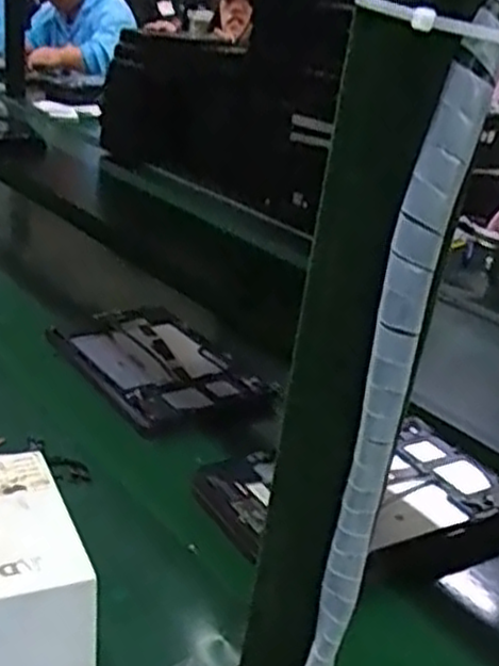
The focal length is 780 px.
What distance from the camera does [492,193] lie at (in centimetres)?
162.4

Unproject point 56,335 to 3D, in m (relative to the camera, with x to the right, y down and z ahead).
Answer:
(-0.223, 0.003, 0.902)

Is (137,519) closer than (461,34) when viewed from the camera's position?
No

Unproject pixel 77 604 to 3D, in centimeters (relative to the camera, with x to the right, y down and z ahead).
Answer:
(-8.8, 13.8, 38.1)

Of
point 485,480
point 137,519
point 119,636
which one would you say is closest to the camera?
point 119,636

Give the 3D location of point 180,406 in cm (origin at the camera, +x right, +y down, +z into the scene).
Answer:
(-6.8, 7.3, 76.9)

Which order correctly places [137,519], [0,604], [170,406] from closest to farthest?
1. [0,604]
2. [137,519]
3. [170,406]

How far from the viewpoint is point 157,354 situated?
2.931ft

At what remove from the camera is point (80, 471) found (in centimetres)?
64.2

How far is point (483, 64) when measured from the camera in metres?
0.296

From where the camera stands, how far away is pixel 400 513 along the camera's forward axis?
61.6cm

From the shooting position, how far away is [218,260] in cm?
166.7

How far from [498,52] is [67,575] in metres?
0.290

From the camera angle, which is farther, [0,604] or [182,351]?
[182,351]

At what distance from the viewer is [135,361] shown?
85.9cm

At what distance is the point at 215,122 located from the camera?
157.9 cm

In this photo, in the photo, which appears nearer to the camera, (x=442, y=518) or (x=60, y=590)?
(x=60, y=590)

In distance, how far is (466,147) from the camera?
30.2 centimetres

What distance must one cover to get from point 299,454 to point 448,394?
3.265 feet

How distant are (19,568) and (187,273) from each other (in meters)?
1.370

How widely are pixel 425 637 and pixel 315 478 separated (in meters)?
0.219

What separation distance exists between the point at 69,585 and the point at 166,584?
172mm

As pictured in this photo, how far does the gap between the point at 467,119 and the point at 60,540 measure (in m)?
0.274
